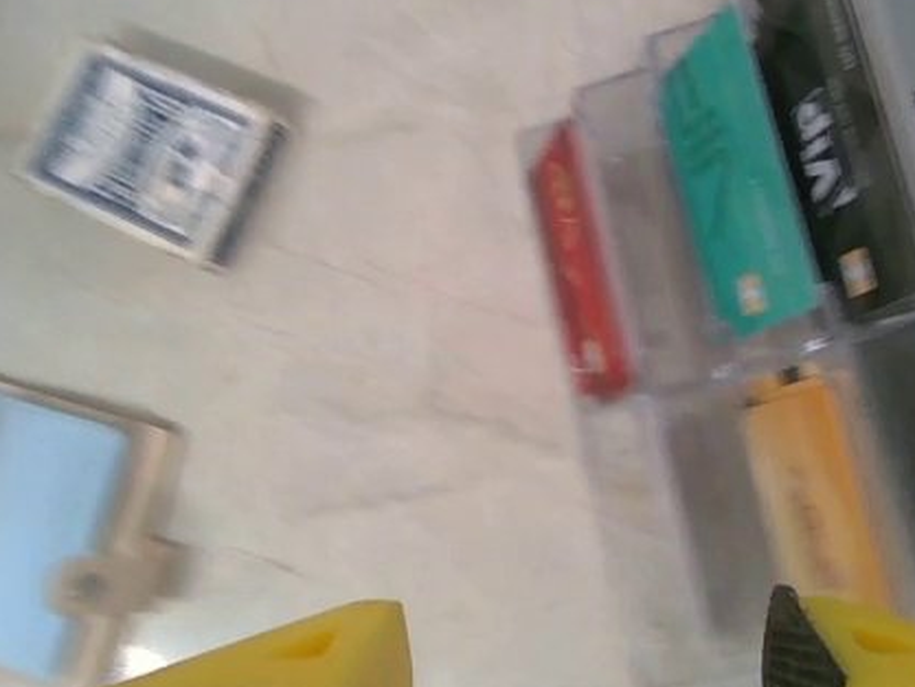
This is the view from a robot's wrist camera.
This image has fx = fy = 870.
whats the distance gripper tips -> the black card seen at (830,152)
Roughly is fine. 6 inches
Is the gripper lined up with the green card seen at (738,196) to within 1 inch? Return a boolean. false
How much farther forward along the gripper's axis is the green card seen at (738,196) than the fingertips? Roughly is fine. 6 inches
